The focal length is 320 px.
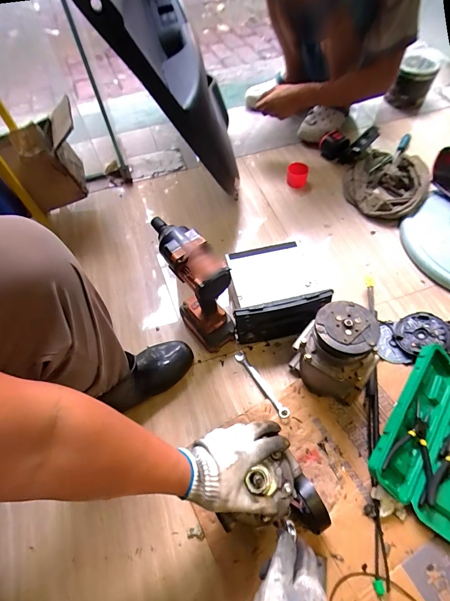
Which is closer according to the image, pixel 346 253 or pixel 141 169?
pixel 346 253

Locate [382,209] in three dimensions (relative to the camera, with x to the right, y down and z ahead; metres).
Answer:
(0.459, -0.265, 0.923)

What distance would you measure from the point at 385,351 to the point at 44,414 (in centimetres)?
68.0

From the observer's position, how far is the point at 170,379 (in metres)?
0.682

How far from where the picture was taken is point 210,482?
414mm

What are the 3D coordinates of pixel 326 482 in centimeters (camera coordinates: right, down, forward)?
(18.6, 33.3, 58.0)

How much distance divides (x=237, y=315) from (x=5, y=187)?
0.598 meters

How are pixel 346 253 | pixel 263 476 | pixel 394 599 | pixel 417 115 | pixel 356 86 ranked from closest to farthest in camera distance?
pixel 263 476 < pixel 394 599 < pixel 346 253 < pixel 356 86 < pixel 417 115

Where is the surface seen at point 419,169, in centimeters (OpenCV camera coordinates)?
(58.4, -39.3, 95.1)

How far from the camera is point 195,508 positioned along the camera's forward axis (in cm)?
57.0

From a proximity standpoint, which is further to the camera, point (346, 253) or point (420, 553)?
point (346, 253)

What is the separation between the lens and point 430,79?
1.230 m

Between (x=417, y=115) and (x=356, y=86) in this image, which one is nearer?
(x=356, y=86)

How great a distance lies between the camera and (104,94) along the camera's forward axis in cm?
185.9

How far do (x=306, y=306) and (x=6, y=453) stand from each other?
0.552 metres

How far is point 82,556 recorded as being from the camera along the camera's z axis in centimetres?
55.3

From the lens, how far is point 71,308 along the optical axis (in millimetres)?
310

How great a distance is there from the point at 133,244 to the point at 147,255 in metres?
0.053

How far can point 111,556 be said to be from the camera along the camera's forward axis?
0.550 metres

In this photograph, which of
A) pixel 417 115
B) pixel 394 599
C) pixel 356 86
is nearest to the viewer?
pixel 394 599

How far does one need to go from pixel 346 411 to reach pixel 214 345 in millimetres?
304

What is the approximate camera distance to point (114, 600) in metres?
0.523

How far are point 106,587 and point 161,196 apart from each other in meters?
1.001
